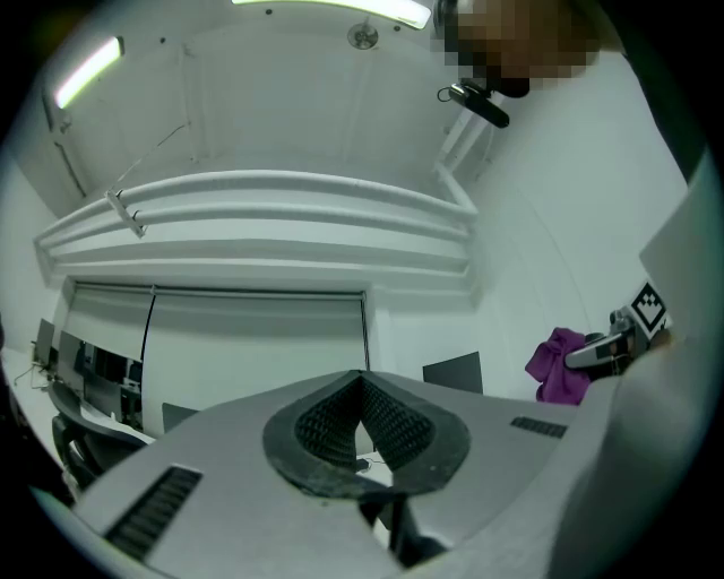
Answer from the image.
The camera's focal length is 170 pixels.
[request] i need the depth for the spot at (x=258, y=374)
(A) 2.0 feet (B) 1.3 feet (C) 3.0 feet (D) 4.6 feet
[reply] C
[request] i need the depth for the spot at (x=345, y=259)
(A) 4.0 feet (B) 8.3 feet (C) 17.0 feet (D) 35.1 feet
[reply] A
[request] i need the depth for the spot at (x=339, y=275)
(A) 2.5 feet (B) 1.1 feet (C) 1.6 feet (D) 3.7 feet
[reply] D
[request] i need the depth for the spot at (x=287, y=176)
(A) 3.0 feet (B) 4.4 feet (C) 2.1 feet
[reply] C
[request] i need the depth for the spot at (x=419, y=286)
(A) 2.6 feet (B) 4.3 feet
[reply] B
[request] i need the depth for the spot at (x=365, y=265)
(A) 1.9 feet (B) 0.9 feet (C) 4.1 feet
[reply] C
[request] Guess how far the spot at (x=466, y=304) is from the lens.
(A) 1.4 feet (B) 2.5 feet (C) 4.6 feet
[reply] C
